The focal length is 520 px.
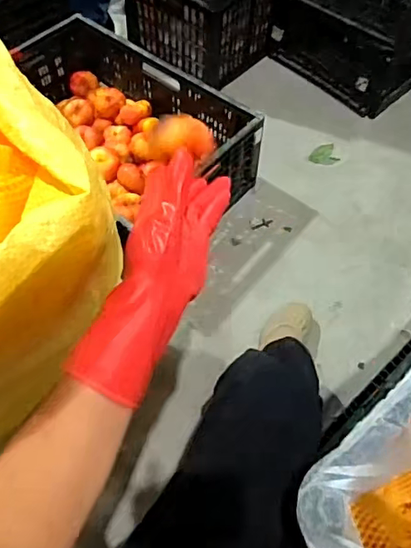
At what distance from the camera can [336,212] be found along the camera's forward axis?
1242mm

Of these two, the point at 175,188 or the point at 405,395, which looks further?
the point at 405,395

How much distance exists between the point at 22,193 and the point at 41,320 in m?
0.12

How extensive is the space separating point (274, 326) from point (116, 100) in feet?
2.48

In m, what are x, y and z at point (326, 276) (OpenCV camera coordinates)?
(0.272, -0.001, 1.163)

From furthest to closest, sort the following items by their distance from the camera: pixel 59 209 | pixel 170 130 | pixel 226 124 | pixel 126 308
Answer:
1. pixel 226 124
2. pixel 170 130
3. pixel 126 308
4. pixel 59 209

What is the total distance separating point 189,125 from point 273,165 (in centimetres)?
82.5

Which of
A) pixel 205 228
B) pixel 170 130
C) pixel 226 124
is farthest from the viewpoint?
pixel 226 124

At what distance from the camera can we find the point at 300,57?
61.18 inches

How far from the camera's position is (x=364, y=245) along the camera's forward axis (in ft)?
3.92

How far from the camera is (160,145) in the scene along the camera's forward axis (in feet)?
1.79

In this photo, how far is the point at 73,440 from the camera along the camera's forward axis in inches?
15.25

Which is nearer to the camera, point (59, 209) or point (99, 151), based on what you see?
point (59, 209)

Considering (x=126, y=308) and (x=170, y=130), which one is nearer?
(x=126, y=308)

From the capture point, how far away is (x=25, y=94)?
431 millimetres

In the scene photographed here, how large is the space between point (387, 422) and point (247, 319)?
0.64 metres

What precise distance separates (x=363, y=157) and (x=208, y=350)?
695 millimetres

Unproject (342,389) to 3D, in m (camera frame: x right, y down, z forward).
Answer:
(0.261, 0.210, 1.023)

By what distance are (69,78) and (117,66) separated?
0.535 feet

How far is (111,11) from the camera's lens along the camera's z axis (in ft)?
5.68

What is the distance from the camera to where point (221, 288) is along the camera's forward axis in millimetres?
1164

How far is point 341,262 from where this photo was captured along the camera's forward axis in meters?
1.18

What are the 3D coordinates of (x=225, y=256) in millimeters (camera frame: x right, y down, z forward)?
(47, -47, 1199)
